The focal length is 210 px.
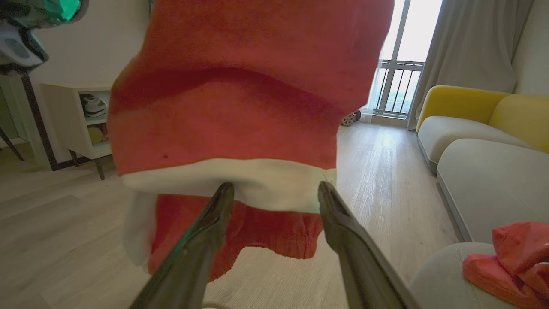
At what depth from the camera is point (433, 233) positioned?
96.6 cm

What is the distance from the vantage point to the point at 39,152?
1260mm

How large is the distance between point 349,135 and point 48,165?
2.706 m

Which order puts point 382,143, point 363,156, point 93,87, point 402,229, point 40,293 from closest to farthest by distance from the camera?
1. point 40,293
2. point 402,229
3. point 93,87
4. point 363,156
5. point 382,143

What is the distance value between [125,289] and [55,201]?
73.1 cm

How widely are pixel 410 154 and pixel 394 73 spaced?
1.924 metres

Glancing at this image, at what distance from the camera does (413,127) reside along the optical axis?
10.305 feet

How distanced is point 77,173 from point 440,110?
331.5cm

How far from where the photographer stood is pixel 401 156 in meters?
1.987

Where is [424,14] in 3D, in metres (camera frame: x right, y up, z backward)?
(2.178, 2.000, -2.960)

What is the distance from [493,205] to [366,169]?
3.031 feet

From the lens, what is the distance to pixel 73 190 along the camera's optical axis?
1092 mm

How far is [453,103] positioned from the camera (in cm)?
226.3

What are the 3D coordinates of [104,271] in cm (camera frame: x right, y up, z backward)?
(-54.8, -38.2, -67.1)

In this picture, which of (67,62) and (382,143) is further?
(382,143)

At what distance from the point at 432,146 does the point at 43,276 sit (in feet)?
7.424

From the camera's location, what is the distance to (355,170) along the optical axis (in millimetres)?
1598

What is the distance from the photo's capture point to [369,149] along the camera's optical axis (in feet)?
6.902

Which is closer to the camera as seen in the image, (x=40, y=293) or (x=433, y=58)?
(x=40, y=293)

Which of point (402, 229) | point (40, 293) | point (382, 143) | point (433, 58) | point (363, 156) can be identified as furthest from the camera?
point (433, 58)

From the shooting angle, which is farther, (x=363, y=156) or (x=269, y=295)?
(x=363, y=156)

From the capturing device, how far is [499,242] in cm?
32.0

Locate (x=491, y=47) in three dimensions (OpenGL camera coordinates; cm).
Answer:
(269.8, 131.1, -248.7)
